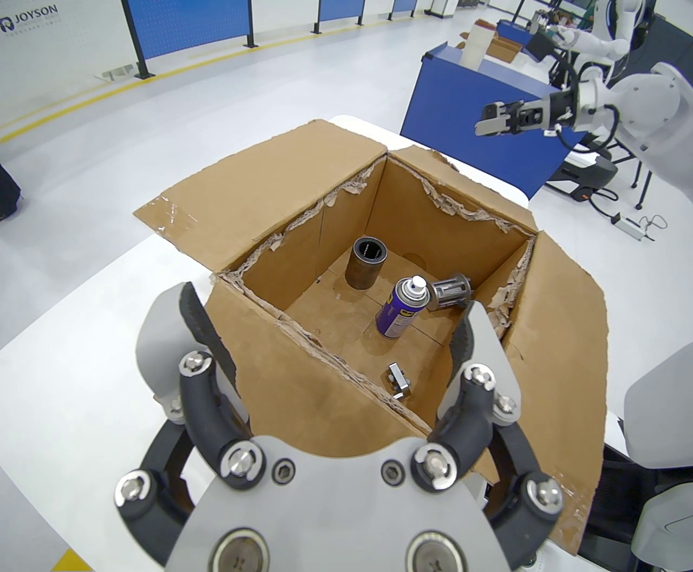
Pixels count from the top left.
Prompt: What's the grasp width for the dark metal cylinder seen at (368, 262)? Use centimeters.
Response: About 4.9 cm across.

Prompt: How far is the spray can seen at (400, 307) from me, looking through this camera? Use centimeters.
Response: Roughly 31.4 cm from the viewpoint.

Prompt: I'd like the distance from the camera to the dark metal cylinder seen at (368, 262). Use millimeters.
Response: Roughly 358 mm.

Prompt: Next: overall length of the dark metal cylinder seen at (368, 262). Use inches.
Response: It's 3.3 in long.

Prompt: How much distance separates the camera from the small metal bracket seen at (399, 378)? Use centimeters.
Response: Estimated at 32.5 cm.

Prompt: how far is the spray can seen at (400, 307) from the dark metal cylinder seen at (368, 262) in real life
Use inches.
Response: Looks like 3.2 in.

